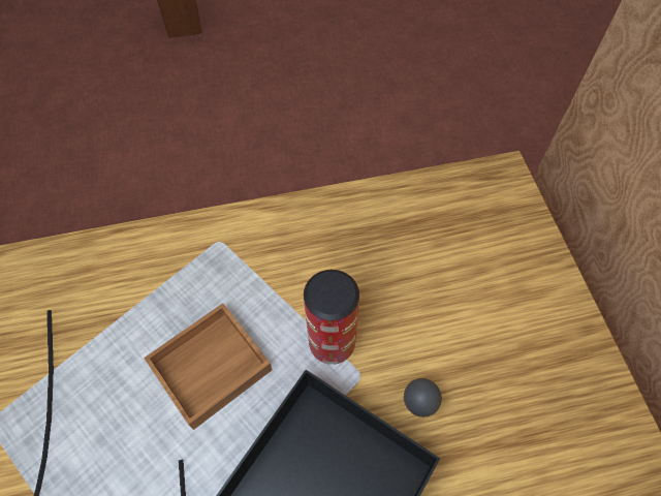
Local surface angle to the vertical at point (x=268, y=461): 90°
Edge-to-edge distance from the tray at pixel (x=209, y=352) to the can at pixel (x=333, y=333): 4.7cm
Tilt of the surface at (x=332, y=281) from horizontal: 0°
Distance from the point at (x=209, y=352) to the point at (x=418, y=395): 23.7cm
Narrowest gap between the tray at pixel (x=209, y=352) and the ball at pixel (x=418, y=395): 14.6cm
